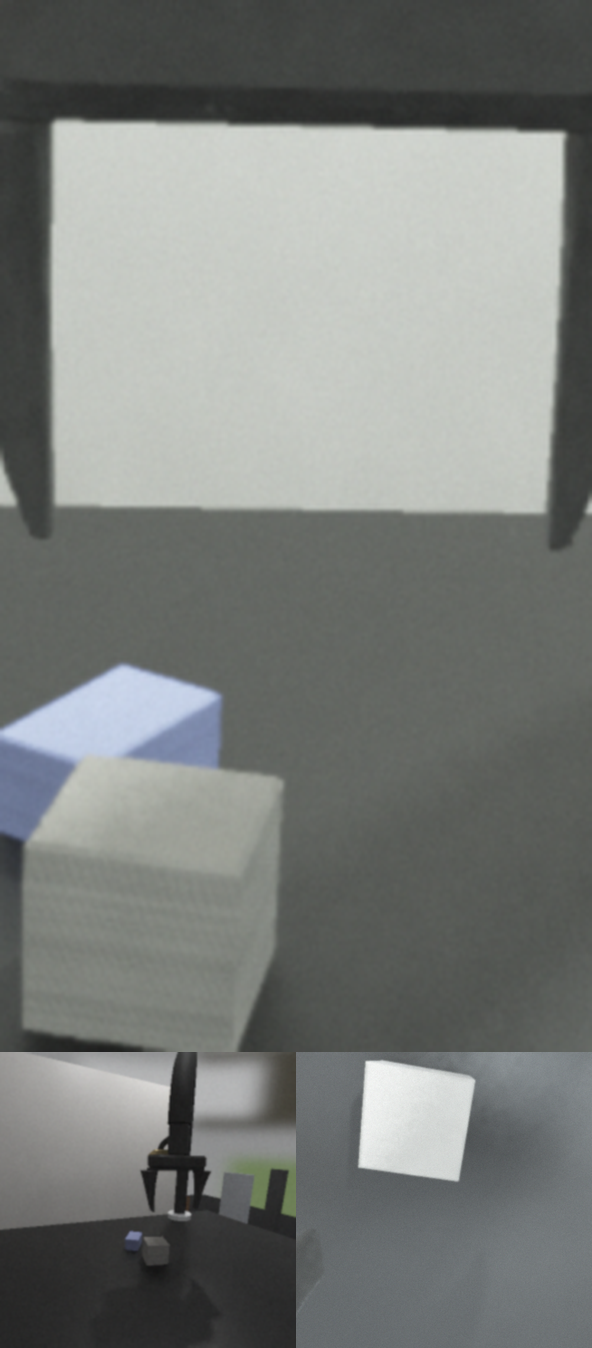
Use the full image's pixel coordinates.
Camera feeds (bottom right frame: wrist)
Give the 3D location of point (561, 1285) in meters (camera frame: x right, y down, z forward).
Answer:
(0.082, 0.060, 0.254)

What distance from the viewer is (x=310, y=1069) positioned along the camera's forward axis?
0.20 meters

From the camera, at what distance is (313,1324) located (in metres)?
0.27

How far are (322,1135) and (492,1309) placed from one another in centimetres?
16.1

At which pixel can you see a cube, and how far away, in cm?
(415,1120), 16.7 cm

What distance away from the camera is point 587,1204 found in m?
0.23

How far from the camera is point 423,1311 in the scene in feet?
0.86

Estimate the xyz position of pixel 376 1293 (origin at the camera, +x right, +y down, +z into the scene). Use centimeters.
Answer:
(-4.6, 6.4, 25.7)

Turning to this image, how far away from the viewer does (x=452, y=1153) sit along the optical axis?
17.2 centimetres

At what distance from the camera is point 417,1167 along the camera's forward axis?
175 mm

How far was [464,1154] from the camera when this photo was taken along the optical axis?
221mm

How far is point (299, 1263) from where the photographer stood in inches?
3.70
